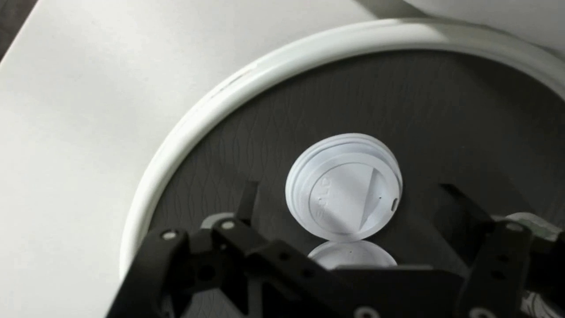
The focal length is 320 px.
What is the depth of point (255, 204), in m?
0.137
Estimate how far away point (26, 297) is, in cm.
29.3
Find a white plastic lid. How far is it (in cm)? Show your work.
Location: (344, 180)
Endpoints: (285, 187), (401, 187)
Span in pixels = 401 - 285 = 116 px
True span ≈ 8.7 cm
Depth = focal length * true span / span in pixels = 320 * 8.7 / 116 = 24.0 cm
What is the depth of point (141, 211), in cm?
24.7
